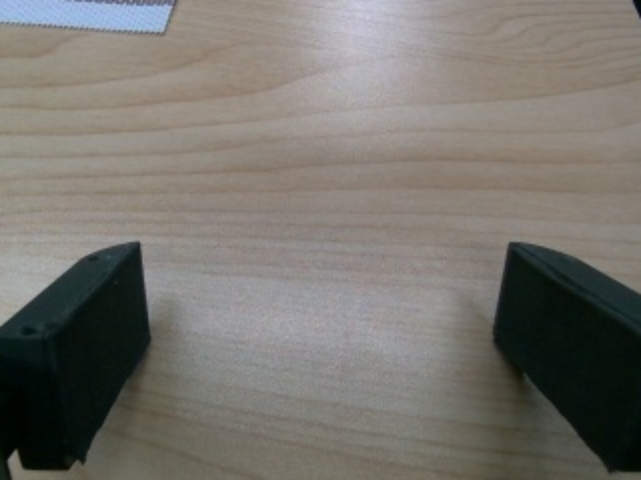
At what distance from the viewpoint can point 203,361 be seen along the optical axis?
3.87 inches

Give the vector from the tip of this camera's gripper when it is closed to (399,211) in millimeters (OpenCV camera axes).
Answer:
(22, -14, 8)

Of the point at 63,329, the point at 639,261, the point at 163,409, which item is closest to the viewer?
the point at 63,329

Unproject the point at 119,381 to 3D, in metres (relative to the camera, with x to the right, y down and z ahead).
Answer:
(-0.036, 0.025, 0.074)

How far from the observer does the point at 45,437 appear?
0.059m

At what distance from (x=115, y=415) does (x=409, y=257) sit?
3.11 inches

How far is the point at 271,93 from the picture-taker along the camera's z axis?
0.138 m

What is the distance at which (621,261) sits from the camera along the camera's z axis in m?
0.117

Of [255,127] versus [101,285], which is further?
[255,127]

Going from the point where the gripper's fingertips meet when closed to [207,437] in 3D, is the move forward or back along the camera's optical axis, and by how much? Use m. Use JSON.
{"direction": "back", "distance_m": 0.022}

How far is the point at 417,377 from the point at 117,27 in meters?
0.150

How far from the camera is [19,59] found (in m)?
0.139

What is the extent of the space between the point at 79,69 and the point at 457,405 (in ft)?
0.493

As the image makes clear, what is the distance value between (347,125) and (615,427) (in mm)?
98

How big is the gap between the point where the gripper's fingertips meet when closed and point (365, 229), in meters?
0.016

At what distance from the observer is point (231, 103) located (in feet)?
0.442

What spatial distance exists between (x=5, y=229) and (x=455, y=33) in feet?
0.511

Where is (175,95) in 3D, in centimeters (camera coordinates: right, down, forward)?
(-4.6, -4.6, 13.5)

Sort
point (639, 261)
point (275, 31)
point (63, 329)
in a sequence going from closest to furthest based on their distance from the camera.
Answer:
point (63, 329), point (639, 261), point (275, 31)

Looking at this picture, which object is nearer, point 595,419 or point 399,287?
point 595,419

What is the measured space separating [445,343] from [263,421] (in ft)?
0.149

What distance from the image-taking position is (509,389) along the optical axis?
101 millimetres

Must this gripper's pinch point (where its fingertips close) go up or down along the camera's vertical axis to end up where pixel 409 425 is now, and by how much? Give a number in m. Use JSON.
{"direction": "down", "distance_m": 0.034}

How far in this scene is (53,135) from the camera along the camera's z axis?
0.125 meters

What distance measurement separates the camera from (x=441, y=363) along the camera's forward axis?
0.335 feet

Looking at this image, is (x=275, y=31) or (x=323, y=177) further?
(x=275, y=31)

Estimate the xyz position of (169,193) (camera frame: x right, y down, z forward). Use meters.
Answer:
(-0.042, -0.013, 0.118)
